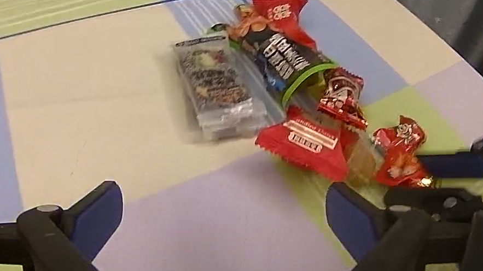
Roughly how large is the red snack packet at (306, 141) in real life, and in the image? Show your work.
True span: about 4.4 cm
Edges: (275, 125), (346, 163)
Span in the image = sqrt((346 - 275)^2 + (163 - 125)^2) = 81 px
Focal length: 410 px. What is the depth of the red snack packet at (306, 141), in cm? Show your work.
Distance = focal length * true span / span in the image = 410 * 4.4 / 81 = 22.3 cm
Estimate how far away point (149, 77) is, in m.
0.282
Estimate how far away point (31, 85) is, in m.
0.260
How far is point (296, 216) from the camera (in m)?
0.218
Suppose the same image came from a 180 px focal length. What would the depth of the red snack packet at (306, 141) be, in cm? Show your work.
Distance = focal length * true span / span in the image = 180 * 4.4 / 81 = 9.8 cm
